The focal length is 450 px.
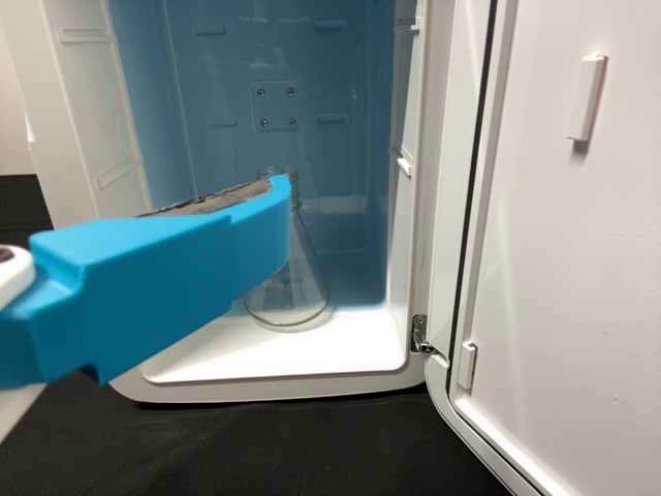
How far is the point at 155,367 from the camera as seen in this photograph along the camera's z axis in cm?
37.5

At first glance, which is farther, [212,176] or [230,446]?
[212,176]

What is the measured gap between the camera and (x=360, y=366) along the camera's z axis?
367 mm

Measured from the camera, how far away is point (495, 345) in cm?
27.7

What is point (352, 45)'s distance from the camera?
434 millimetres

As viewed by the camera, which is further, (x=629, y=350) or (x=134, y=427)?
(x=134, y=427)

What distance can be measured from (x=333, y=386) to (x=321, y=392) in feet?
0.035

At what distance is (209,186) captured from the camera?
48.4 centimetres

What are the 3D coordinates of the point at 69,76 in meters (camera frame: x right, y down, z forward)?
(-0.158, -0.106, 0.279)

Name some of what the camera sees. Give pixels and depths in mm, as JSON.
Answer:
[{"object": "flask", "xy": [302, 295], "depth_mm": 448}]

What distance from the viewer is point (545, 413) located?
253mm

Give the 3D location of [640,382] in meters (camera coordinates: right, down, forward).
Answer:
(0.137, 0.058, 0.198)

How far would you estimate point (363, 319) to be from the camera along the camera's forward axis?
42.6cm

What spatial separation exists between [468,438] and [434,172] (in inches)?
7.32

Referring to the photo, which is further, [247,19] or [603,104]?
[247,19]

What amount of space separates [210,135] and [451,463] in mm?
366

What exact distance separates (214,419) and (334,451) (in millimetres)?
102

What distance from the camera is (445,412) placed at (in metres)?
0.334
